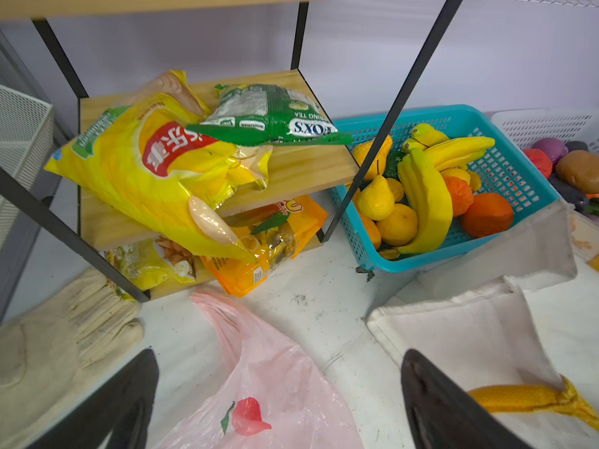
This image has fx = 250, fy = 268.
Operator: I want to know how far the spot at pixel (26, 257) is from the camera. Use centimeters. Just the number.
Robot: 35.7
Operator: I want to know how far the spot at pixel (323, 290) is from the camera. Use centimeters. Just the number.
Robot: 41.0
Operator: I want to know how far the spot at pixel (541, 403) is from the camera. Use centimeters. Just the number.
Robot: 19.0
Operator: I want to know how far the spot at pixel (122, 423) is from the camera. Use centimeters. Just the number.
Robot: 7.4
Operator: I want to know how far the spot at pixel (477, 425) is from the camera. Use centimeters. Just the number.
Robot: 6.5
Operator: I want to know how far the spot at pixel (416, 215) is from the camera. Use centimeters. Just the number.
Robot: 43.8
